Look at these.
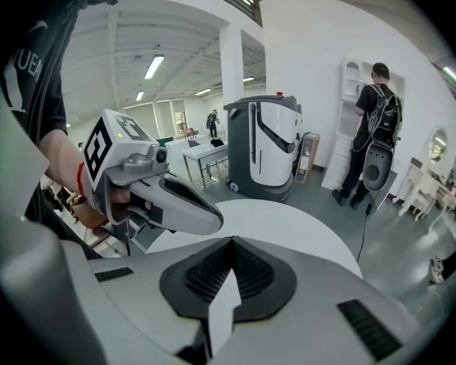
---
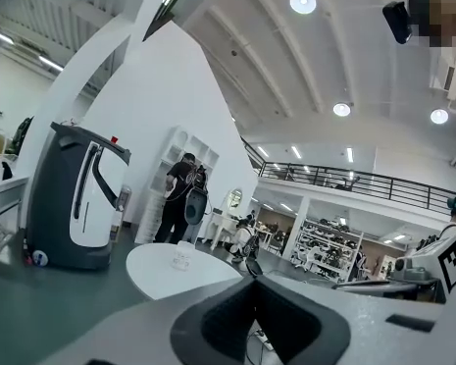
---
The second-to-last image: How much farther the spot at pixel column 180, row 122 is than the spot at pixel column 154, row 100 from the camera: 1.47 meters.
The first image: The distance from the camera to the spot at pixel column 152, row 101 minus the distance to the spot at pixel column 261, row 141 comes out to 3.48 meters.
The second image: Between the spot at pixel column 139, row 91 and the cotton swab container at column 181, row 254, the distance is 2.78 meters.
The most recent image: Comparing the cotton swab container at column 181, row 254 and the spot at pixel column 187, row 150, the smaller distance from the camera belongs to the cotton swab container at column 181, row 254.
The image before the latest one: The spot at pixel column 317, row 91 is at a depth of 1.21 meters.
